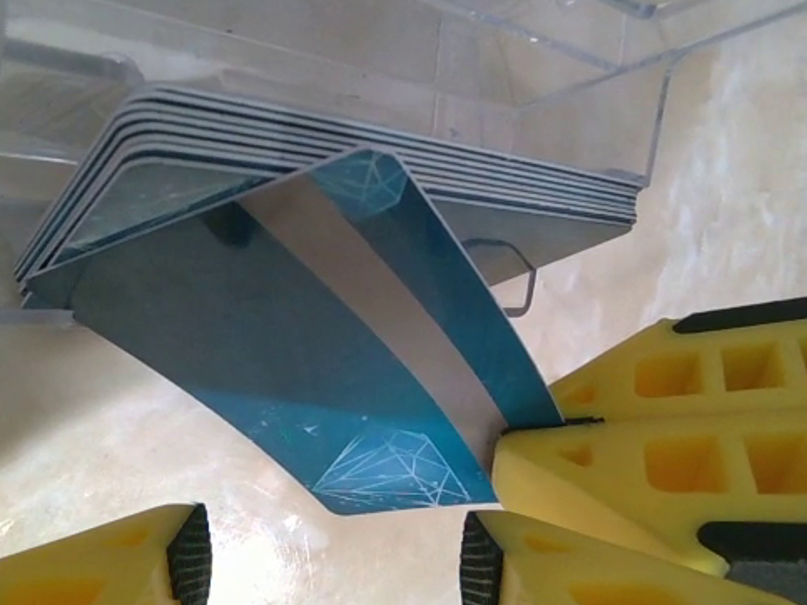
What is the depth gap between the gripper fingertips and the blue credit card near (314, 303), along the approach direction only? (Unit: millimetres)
8mm

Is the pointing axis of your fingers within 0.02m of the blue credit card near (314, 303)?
no

